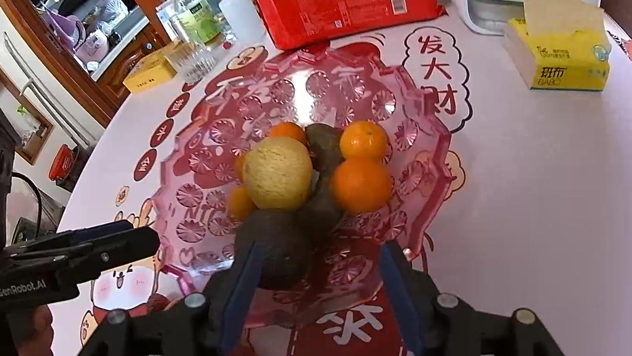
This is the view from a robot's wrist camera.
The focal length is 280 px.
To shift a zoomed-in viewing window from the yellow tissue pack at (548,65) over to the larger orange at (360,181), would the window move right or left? Left
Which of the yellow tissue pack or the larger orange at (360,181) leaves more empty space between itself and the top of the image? The larger orange
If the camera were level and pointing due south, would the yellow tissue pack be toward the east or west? West
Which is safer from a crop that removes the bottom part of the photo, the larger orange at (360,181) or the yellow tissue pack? The yellow tissue pack
